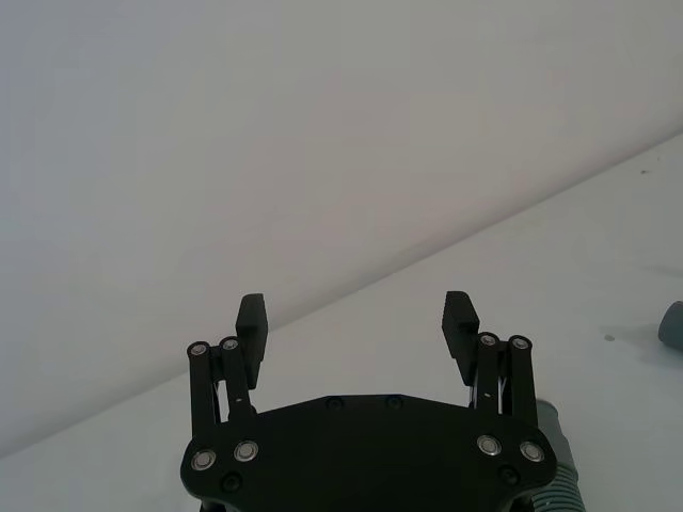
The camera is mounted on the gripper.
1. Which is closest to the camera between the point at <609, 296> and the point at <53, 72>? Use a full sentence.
Of the two, the point at <609, 296> and the point at <53, 72>, the one nearest the camera is the point at <53, 72>.
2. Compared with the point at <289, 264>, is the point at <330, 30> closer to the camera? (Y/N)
Y
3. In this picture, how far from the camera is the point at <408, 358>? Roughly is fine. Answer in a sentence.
The distance between the camera and the point at <408, 358> comes out to 267 mm.
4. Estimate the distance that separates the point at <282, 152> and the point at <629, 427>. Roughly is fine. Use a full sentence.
From the point at <282, 152> to the point at <629, 427> it is 270 mm.
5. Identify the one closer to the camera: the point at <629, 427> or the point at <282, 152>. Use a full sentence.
In the comparison between the point at <629, 427> and the point at <282, 152>, the closer to the camera is the point at <629, 427>.
